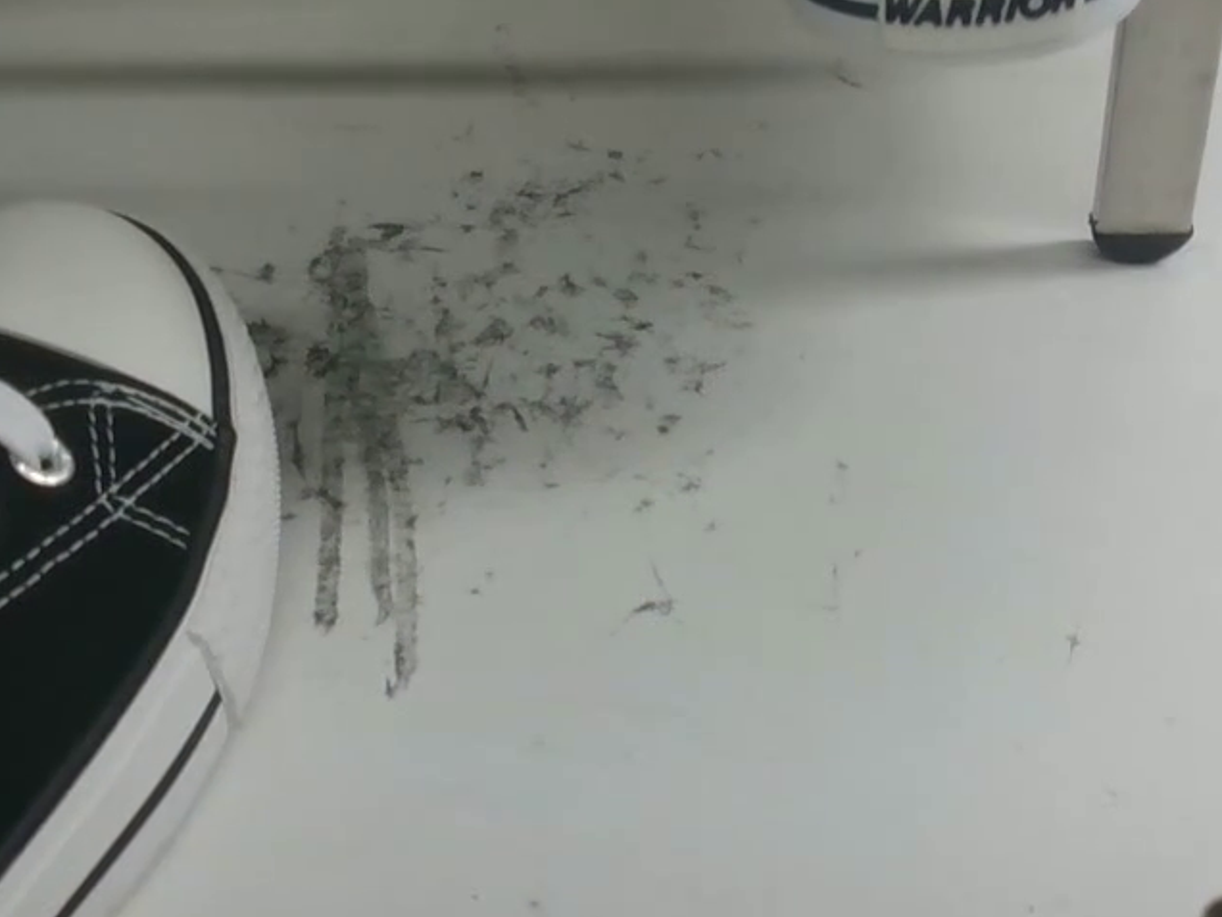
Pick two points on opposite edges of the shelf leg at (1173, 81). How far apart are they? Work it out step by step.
Real span ≈ 2.1 cm
Edges: (1111, 71), (1215, 88)
Span in the image = √((1215 - 1111)² + (88 - 71)²) = 105 px
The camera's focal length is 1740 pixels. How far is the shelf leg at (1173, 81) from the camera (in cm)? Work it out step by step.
Distance from the camera = focal length · real span / span in the image = 1740 · 2.1 / 105 = 34.8 cm
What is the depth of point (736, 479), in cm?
33.6
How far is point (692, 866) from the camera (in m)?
0.27
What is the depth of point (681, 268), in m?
0.39
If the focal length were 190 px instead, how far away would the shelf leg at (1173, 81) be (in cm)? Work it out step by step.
Distance from the camera = focal length · real span / span in the image = 190 · 2.1 / 105 = 3.8 cm
